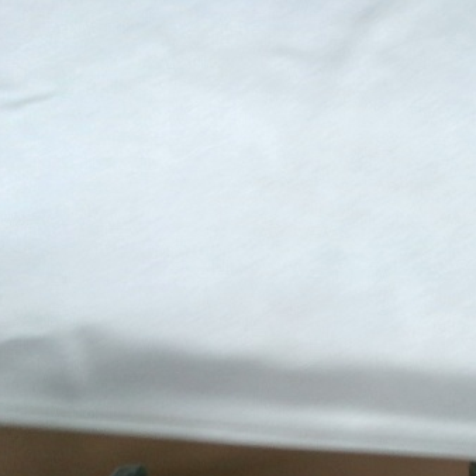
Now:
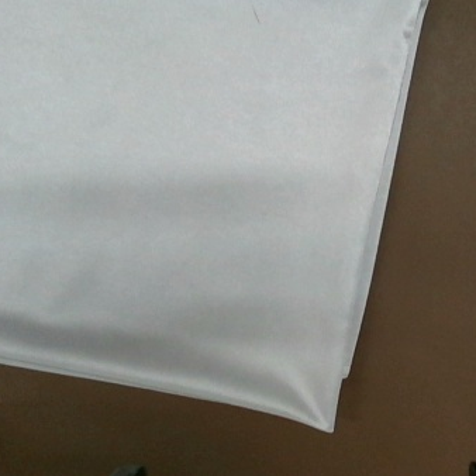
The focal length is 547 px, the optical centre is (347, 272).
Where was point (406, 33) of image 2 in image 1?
out of view
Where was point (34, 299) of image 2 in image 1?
[284, 333]
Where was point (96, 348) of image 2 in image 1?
[380, 398]
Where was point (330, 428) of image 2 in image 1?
out of view
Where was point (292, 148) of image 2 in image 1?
out of view
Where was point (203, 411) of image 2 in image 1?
out of view
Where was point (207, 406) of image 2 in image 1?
out of view
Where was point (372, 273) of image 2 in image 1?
out of view
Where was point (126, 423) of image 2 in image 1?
out of view
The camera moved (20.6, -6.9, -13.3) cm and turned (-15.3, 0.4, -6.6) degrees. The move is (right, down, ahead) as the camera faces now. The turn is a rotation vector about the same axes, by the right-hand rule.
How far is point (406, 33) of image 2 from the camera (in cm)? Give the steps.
Same point in image 1: out of view, so can't triangulate
Estimated depth ≈ 36.8 cm
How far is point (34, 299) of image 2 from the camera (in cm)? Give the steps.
Same point in image 1: (284, 333)
Lens distortion: small
Corrected for the turn = (284, 333) rotated by (15.3, -0.4, 6.6) degrees = (281, 178)
Parallax in x = 281 - 34 = 247 px
Pixels from centre = 281 - 347 = -66 px
Depth = (focal length * move right - pixels from centre * move ahead) / parallax = (547 * 20.6 - (-66) * (-13.3)) / 247 = (11268.2 - 877.8) / 247 = 10390.4 / 247 = 42.1 cm
